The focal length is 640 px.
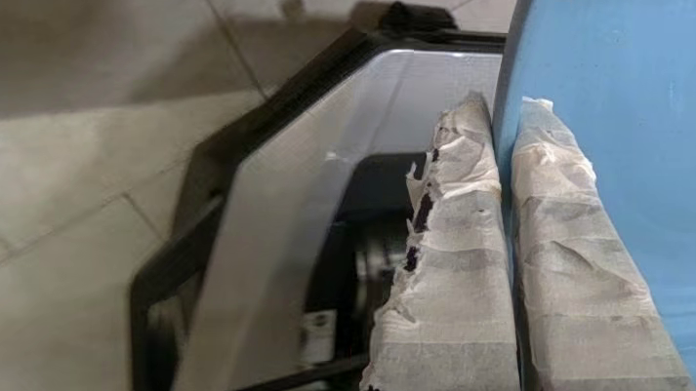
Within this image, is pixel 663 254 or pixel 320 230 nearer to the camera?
pixel 663 254

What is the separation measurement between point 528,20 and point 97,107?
0.637 metres

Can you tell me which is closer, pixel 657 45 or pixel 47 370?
pixel 657 45

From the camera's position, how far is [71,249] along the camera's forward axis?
742mm

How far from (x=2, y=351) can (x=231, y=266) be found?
1.258ft

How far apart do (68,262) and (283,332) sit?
0.990ft

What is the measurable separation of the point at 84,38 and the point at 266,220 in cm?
28.5

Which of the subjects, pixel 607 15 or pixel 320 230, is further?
pixel 320 230

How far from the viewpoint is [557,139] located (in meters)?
0.117

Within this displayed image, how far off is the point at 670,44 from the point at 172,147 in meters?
0.642

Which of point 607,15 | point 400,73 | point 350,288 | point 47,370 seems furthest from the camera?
point 47,370

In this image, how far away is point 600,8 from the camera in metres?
0.131

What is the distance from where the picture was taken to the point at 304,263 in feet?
1.826

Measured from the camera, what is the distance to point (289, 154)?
51.0 cm

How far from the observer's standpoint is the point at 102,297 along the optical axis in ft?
2.562

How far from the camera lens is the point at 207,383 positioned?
57.9 cm

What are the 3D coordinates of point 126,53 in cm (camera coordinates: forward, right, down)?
(66.9, -22.0, -14.5)

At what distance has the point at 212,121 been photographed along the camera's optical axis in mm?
726

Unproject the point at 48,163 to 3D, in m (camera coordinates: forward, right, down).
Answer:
(0.695, -0.301, -0.034)

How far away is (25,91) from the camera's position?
659 mm

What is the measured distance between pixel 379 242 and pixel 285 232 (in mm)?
125

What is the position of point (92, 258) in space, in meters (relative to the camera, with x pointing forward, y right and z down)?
(0.755, -0.278, 0.068)

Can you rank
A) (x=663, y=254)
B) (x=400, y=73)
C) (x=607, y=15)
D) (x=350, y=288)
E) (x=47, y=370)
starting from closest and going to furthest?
(x=607, y=15), (x=663, y=254), (x=400, y=73), (x=350, y=288), (x=47, y=370)
